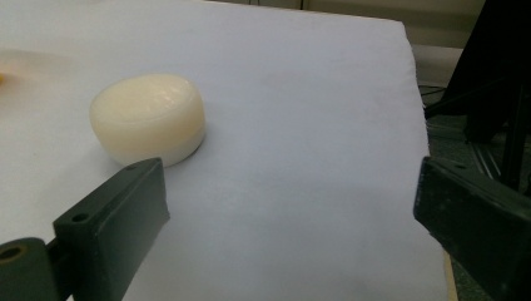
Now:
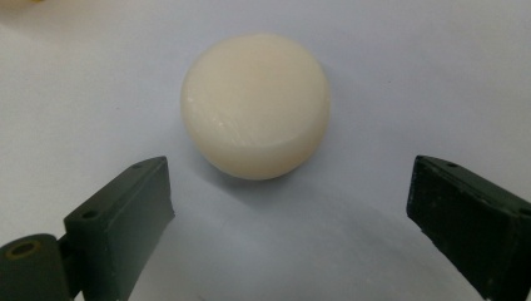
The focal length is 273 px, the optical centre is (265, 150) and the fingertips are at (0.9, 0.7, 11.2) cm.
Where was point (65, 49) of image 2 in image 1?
out of view
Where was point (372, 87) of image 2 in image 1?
[242, 106]
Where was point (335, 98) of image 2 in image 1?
[213, 114]
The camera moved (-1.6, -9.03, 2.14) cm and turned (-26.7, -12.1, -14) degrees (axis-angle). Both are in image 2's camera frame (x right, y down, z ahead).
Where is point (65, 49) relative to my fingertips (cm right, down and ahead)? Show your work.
Match in image 1: out of view, so can't triangulate
Depth ≈ 17.1 cm
Right of the camera = (x − centre x) × depth / focal length = (65 − 265) × 17.1 / 273 = -12.5 cm
Down from the camera = (y − centre y) × depth / focal length = (49 − 150) × 17.1 / 273 = -6.3 cm
From the fingertips = (right, down, depth) − fingertips = (-12.5, -6.3, 17.1) − (0.9, 0.7, 11.2) = (-13.4, -7.0, 5.9) cm
Between the fingers? no
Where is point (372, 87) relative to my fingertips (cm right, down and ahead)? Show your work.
Match in image 1: (242, 106)
Lens distortion: small
Without the rotation = (242, 106) rotated by (26.7, 12.1, 14) degrees = (334, -45)
Disparity in y = -45 − 87 = -132 px
Pixels from centre = -45 − 150 = -195 px
Depth = (focal length × move down − pixels from centre × move ahead) / disparity = (273 × (-9.03) − (-195) × 2.14) / (-132) = (-2465.19 − (-417.3)) / (-132) = -2047.89 / (-132) = 15.5 cm
Right of the camera = (x − centre x) × depth / focal length = (372 − 265) × 15.5 / 273 = 6.1 cm
Down from the camera = (y − centre y) × depth / focal length = (87 − 150) × 15.5 / 273 = -3.6 cm
From the fingertips = (right, down, depth) − fingertips = (6.1, -3.6, 15.5) − (0.9, 0.7, 11.2) = (5.2, -4.3, 4.3) cm
Between the fingers? no
